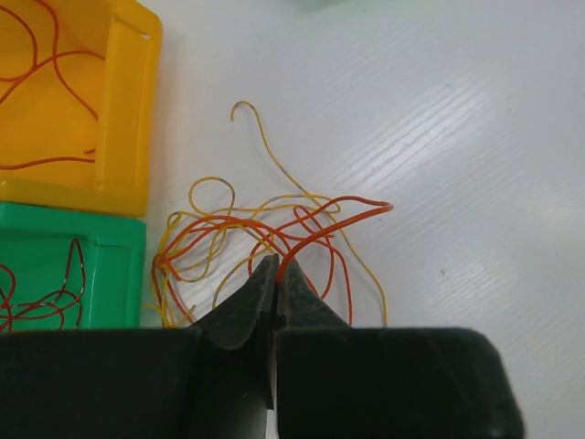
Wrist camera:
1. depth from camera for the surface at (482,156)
About 9.3 in.
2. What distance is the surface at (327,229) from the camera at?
About 8.7 in.
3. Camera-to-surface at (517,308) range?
About 8.9 in.
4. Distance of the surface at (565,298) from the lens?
About 9.0 in.
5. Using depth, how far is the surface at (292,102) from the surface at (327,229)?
About 3.4 in.
